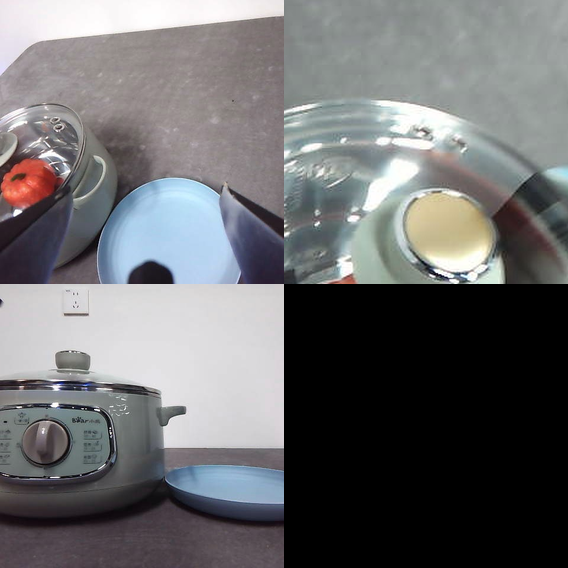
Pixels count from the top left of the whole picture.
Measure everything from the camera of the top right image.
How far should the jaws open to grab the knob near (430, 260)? The width of the knob near (430, 260) is 0.043 m.
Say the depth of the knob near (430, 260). The distance from the camera to the knob near (430, 260) is 0.216 m.
